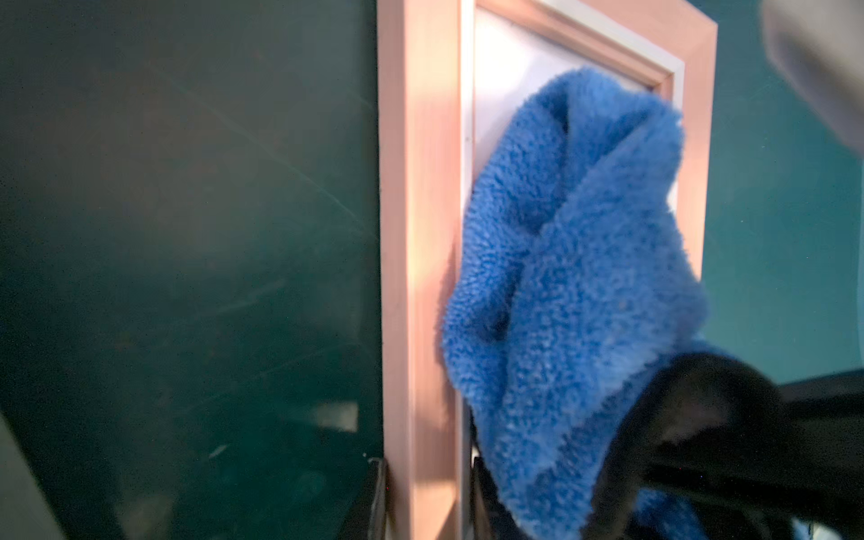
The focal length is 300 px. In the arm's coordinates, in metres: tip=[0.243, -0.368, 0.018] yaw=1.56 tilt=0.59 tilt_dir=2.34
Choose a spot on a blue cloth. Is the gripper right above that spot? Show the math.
Blue cloth: pixel (559, 368)
Where the gripper would land: (428, 450)
Gap right in the picture ≈ 0.013 m
Gap up in the picture ≈ 0.035 m
Picture right, in the arm's axes = (cos(yaw), sin(yaw)) = (cos(1.56), sin(1.56)) = (0.011, 1.000)
Picture up, in the arm's axes = (-sin(yaw), cos(yaw)) = (-1.000, 0.011)
Move = gap right × picture right + gap up × picture up = 0.013 × (0.011, 1.000) + 0.035 × (-1.000, 0.011) = (-0.035, 0.013) m
Goal = tip + move = (0.243, -0.368) + (-0.035, 0.013) = (0.208, -0.355) m
Distance to move = √((-0.035)² + 0.013²) = 0.037 m
Lined up (within 0.02 m)? 0.037 ≥ 0.02, so no
